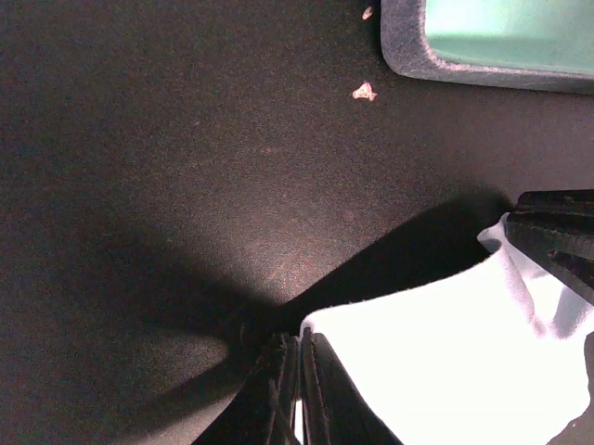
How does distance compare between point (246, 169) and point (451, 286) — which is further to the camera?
point (451, 286)

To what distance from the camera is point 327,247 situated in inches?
3.79

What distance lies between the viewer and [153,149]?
0.242 feet

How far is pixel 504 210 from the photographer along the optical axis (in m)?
0.122

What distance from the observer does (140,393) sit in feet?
0.275

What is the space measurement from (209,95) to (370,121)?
0.135 ft

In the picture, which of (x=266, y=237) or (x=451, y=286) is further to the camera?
(x=451, y=286)

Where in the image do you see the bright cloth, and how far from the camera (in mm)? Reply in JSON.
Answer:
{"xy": [445, 371], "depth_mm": 124}

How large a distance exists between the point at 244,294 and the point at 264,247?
12 millimetres

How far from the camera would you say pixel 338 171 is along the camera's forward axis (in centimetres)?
9.3

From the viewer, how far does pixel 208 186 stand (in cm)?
8.0

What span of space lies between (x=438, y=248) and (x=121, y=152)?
0.092m

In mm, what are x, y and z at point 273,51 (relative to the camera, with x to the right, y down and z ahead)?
(-5, -38, 79)

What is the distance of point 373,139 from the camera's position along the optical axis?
0.095 m

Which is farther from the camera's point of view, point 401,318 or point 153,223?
point 401,318

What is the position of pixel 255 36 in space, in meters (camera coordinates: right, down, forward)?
(-0.009, -0.040, 0.077)

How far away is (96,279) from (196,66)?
0.159ft

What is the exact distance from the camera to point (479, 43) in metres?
0.101
